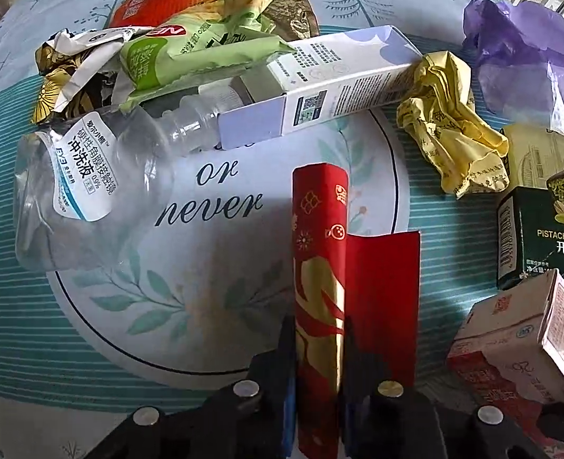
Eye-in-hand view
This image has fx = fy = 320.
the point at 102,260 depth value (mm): 133
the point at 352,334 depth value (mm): 100
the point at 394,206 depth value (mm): 153
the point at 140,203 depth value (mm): 131
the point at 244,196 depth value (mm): 152
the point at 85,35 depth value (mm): 103
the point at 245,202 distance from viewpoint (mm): 151
